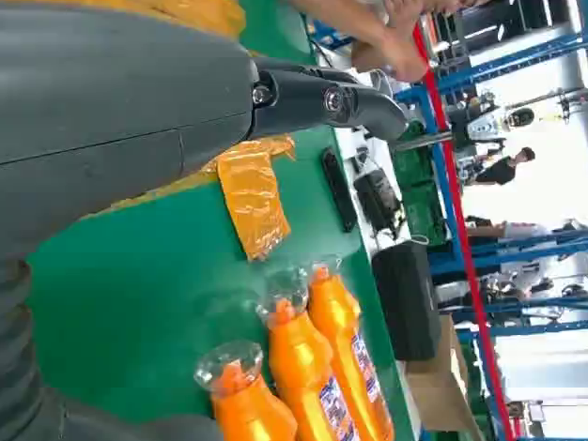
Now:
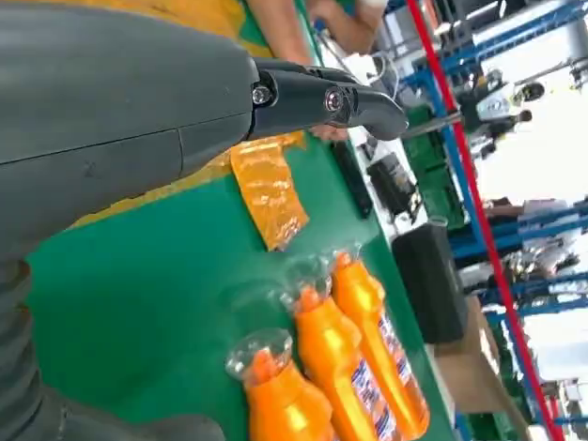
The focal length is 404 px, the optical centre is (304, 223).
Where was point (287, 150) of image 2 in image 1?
[276, 159]
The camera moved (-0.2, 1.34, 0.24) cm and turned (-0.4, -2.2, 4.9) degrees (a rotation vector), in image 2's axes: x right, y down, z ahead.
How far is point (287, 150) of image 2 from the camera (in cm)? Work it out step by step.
Same point in image 1: (276, 159)
Lens distortion: small
With the camera's turn undone = (276, 159) rotated by (0.4, 2.2, -4.9) degrees = (286, 158)
Shift in y = 158 - 150 = 8 px, too small to triangulate
Depth by eye ≈ 62.4 cm
